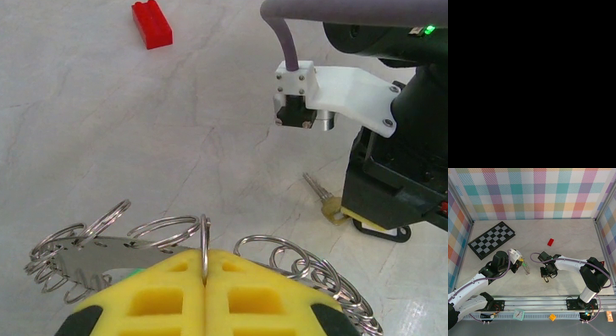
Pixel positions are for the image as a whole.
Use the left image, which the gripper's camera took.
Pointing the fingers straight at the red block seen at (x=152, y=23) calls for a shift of 5.8 cm to the left and 3.0 cm up.
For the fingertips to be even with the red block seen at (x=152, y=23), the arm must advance 34.0 cm.
